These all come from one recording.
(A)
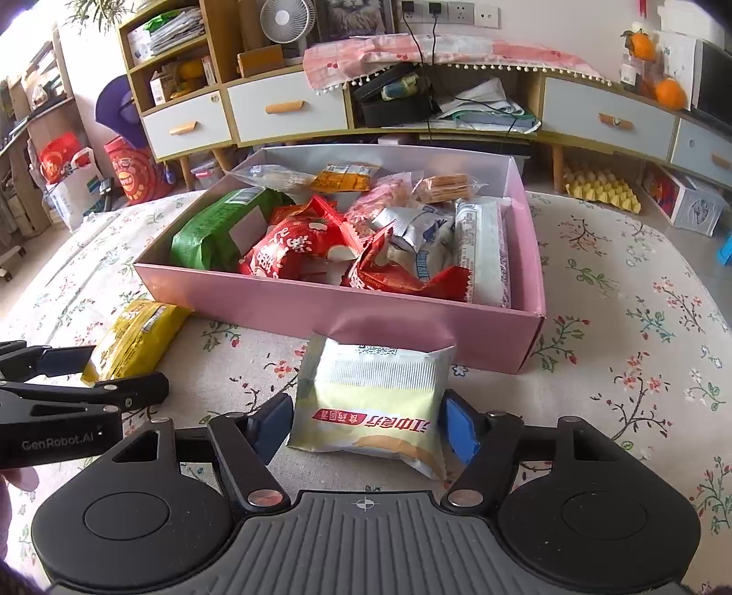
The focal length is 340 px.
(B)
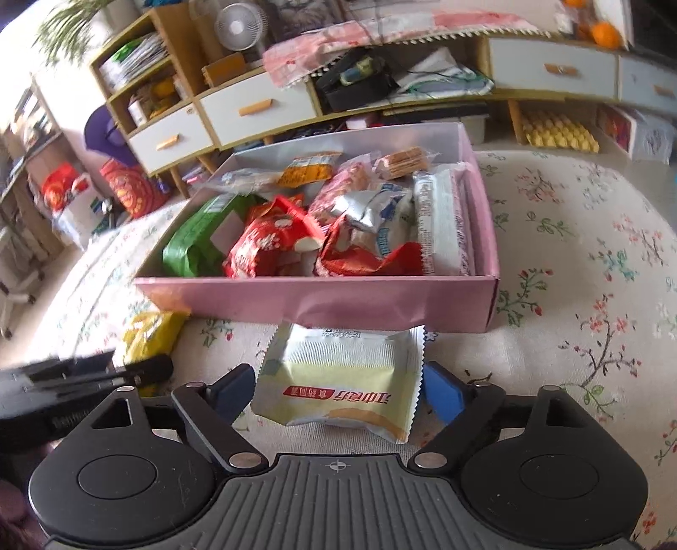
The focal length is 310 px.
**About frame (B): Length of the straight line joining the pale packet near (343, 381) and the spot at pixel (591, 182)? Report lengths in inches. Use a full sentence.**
Taking depth into account, the pale packet near (343, 381) and the spot at pixel (591, 182) are 11.5in apart.

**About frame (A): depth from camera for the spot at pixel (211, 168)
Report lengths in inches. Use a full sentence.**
The camera sees the spot at pixel (211, 168) at a depth of 42.3in.

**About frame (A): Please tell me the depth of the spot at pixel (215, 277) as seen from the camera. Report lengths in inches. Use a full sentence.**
The camera depth at the spot at pixel (215, 277) is 6.9in.

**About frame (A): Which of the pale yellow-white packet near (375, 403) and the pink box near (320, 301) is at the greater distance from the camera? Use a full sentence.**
Depth comparison of the pale yellow-white packet near (375, 403) and the pink box near (320, 301): the farther is the pink box.

